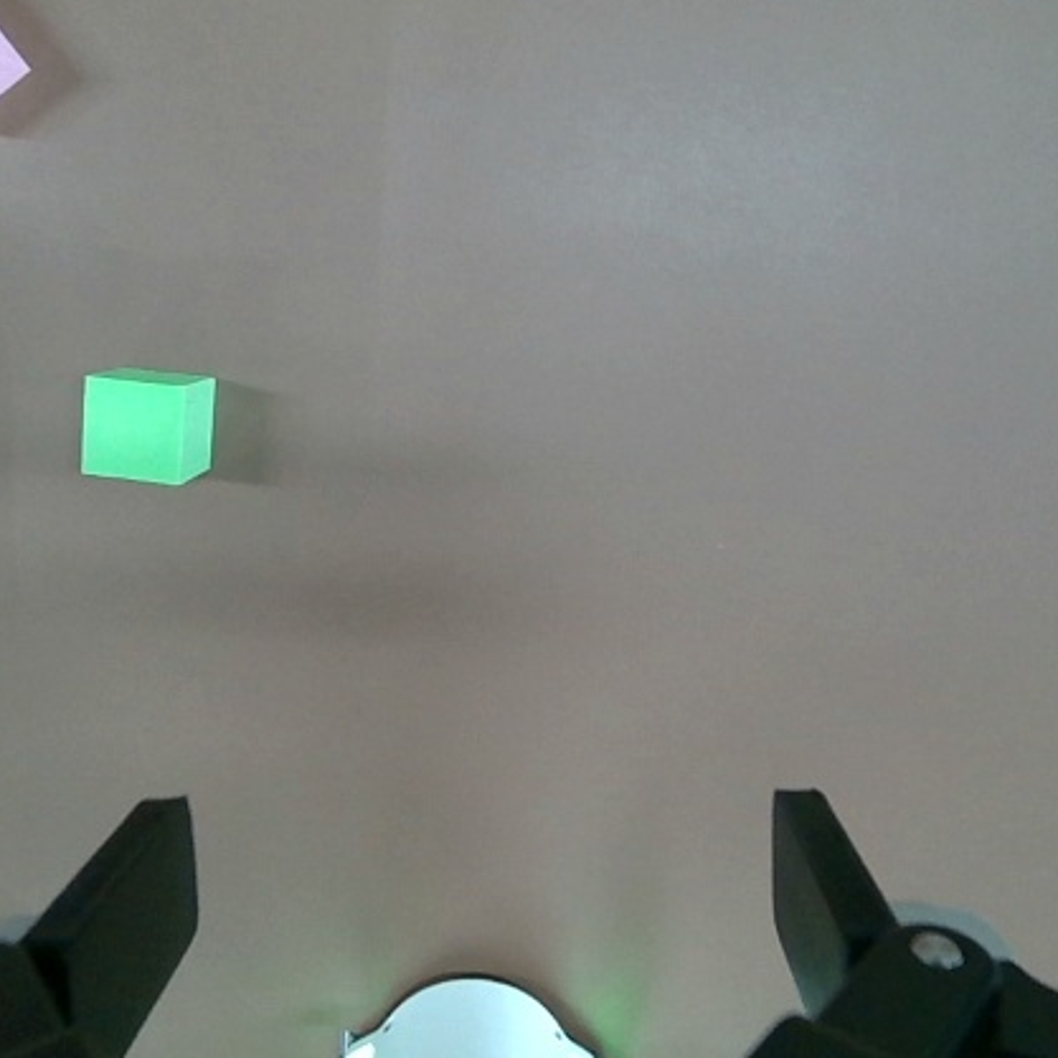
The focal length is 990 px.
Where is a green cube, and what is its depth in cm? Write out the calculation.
Pixel: (145, 422)
Endpoints: (85, 422), (211, 430)
Size in the image = √((211 − 85)² + (430 − 422)²) = 126 px
Physical size ≈ 7.5 cm
Depth = focal length × physical size / size in the image = 990 × 7.5 / 126 = 58.9 cm
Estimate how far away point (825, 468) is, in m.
0.660
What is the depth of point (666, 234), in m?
0.631
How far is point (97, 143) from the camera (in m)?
0.616
